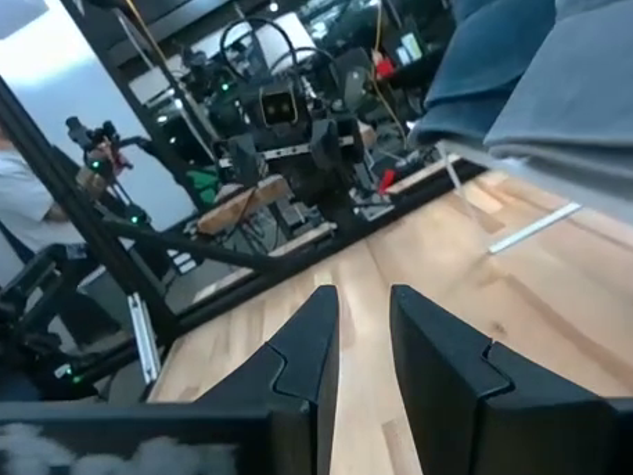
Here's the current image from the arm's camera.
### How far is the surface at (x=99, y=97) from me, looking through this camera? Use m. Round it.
2.47 m

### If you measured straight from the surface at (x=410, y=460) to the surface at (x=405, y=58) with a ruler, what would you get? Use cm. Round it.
444 cm

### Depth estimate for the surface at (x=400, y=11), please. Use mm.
4187 mm

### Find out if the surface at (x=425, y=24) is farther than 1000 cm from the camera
no

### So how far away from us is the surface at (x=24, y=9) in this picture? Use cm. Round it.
253 cm

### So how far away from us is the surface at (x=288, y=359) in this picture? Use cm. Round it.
7 cm

